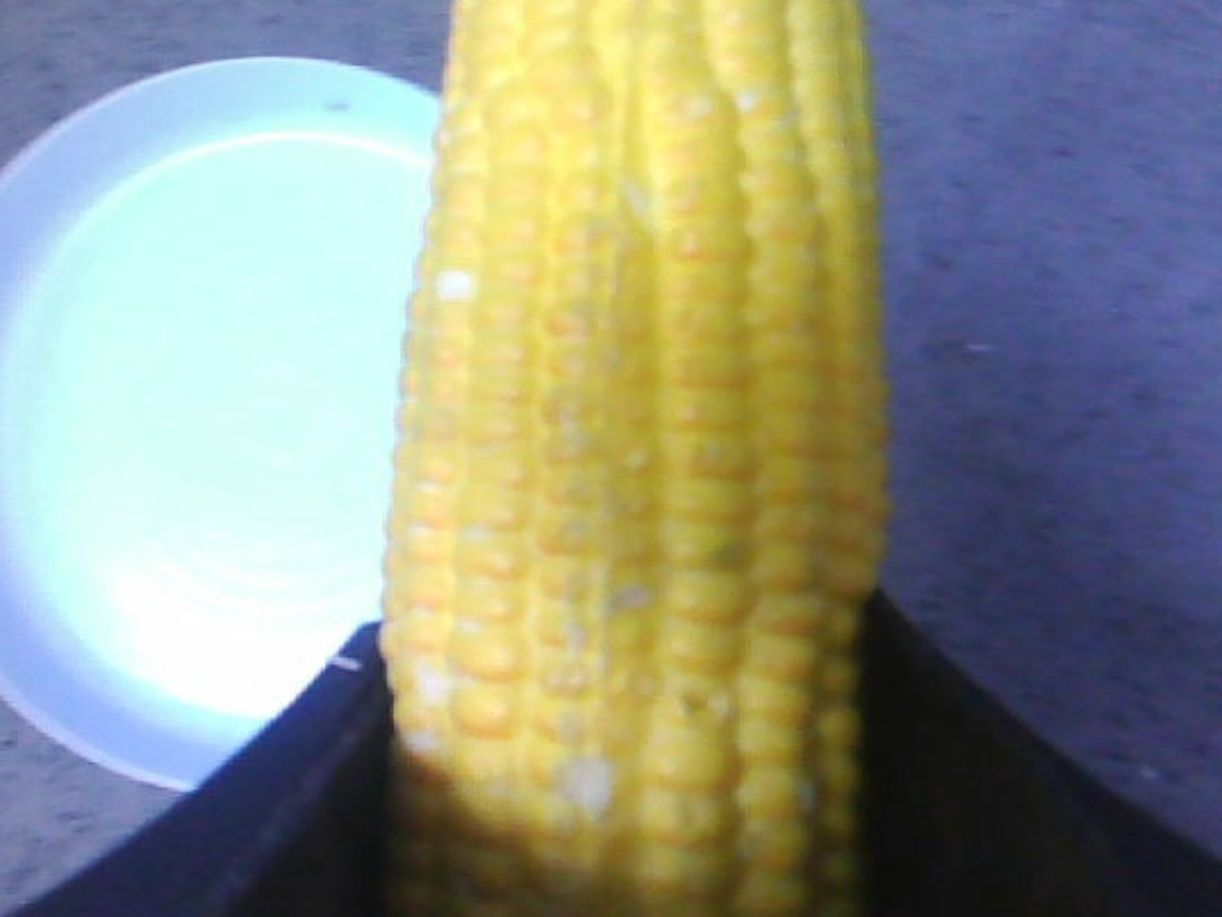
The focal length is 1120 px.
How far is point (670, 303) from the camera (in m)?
0.088
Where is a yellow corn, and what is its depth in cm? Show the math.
Location: (651, 399)
Opposite edges: (399, 420), (884, 420)
Apparent span = 884 − 399 = 485 px
Actual span ≈ 4.1 cm
Distance = focal length × actual span ÷ apparent span = 1120 × 4.1 ÷ 485 = 9.5 cm
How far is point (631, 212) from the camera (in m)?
0.089
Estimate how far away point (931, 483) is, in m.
0.277
